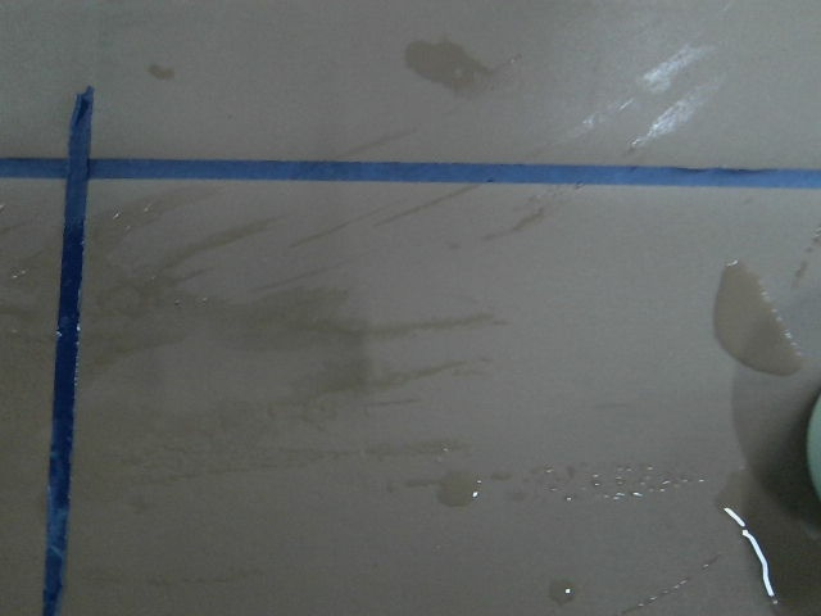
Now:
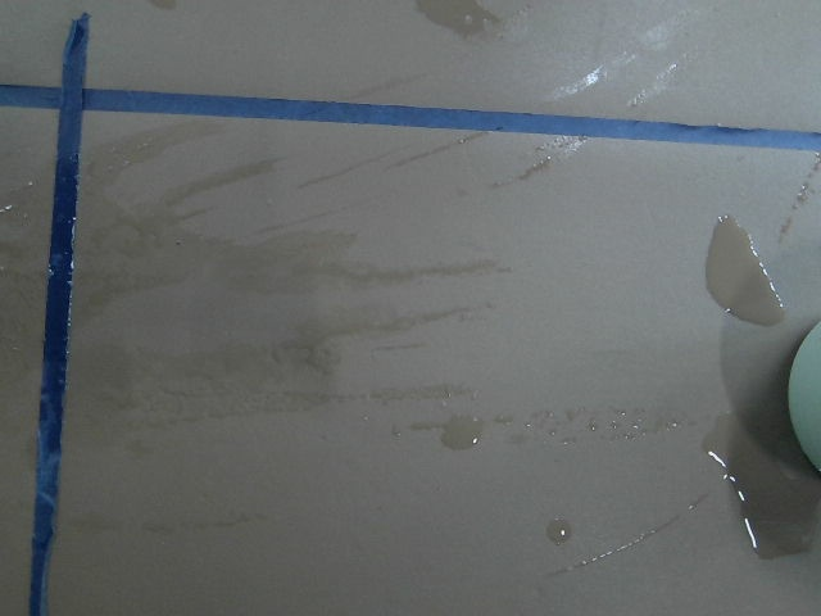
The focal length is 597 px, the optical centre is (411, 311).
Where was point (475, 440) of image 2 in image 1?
[472, 497]
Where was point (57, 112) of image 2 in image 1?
[64, 182]
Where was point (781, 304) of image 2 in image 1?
[799, 352]
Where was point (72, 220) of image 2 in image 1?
[78, 283]
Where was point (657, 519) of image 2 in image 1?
[665, 580]
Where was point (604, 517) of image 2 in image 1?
[609, 578]
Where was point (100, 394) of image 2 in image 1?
[104, 452]
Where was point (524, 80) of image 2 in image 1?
[517, 130]
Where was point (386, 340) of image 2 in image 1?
[380, 396]
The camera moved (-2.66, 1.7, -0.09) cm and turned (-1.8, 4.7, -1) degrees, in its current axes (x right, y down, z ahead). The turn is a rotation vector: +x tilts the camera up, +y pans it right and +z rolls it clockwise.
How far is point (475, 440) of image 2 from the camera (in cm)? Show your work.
Match in image 1: (472, 497)
Lens distortion: small
Without the rotation = (472, 497) rotated by (1.8, -4.7, 1) degrees = (419, 476)
Disparity in x = 419 - 475 = -56 px
Pixels from centre = 419 - 411 = 8 px
Depth = (focal length × move right - pixels from centre × move ahead) / disparity = (597 × (-2.66) - 8 × (-0.09)) / (-56) = (-1588.02 - (-0.72)) / (-56) = -1587.3 / (-56) = 28.3 cm
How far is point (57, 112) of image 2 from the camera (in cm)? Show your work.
Match in image 1: (64, 182)
Lens distortion: small
Without the rotation = (64, 182) rotated by (1.8, -4.7, 1) degrees = (-5, 148)
Disparity in x = -5 - 57 = -62 px
Pixels from centre = -5 - 411 = -416 px
Depth = (focal length × move right - pixels from centre × move ahead) / disparity = (597 × (-2.66) - (-416) × (-0.09)) / (-62) = (-1588.02 - 37.44) / (-62) = -1625.46 / (-62) = 26.2 cm
